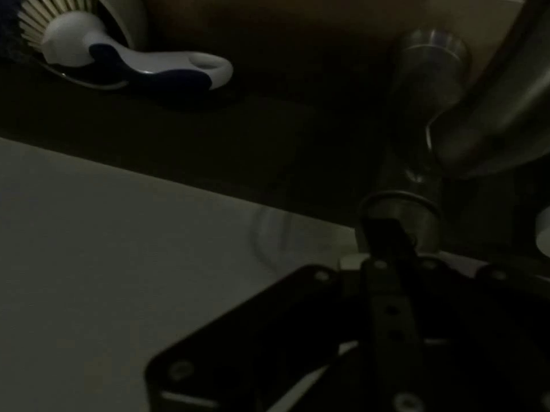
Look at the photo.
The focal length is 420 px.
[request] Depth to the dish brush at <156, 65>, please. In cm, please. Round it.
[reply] 33 cm
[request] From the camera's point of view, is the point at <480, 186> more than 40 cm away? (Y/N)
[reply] N
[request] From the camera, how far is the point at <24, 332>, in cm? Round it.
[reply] 33 cm
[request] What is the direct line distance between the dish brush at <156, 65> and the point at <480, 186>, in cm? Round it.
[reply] 28 cm
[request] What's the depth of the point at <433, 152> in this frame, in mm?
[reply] 160 mm
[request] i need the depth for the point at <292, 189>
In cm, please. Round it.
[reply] 37 cm
